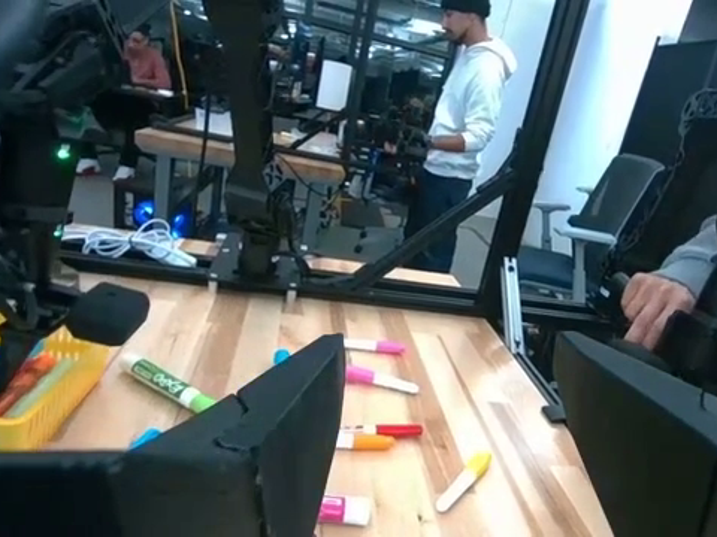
Relative to the camera, the green marker seen at <141, 367> sits at a depth of 45.1cm.
Distance from the fingertips to the yellow bin seen at <21, 433>: 34.3cm.
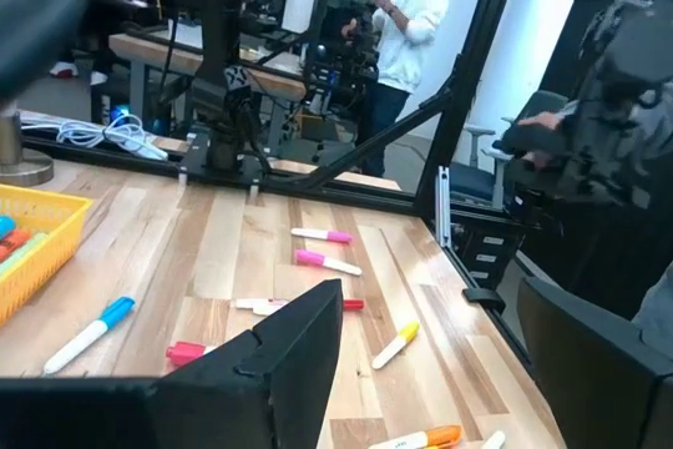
Relative to the camera, the blue-capped marker seen at <119, 309> sits at a depth of 34.7cm.
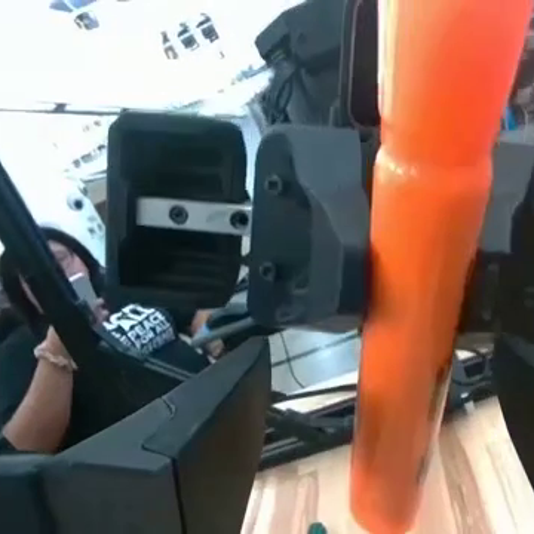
Relative to the camera, the orange marker seen at <450, 39> sits at a depth of 5.9cm.
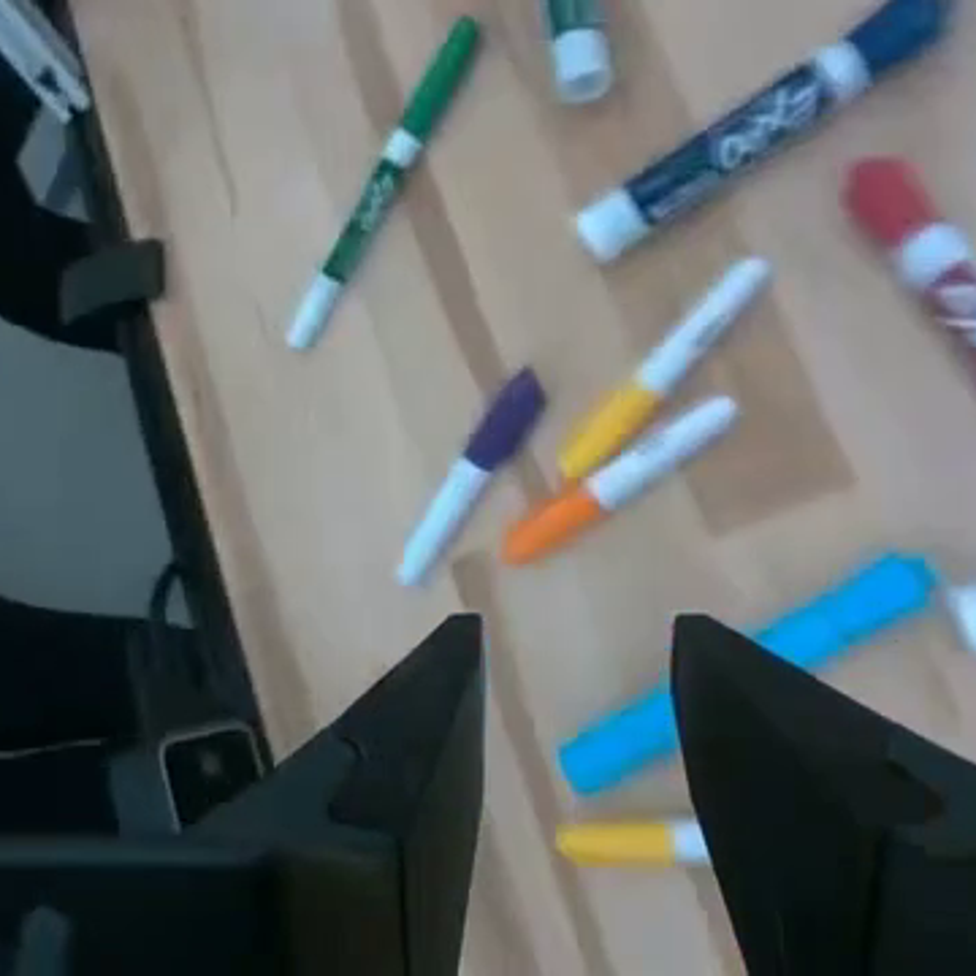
Relative to the camera, the orange marker seen at <681, 437> sits at a depth of 27.3cm.
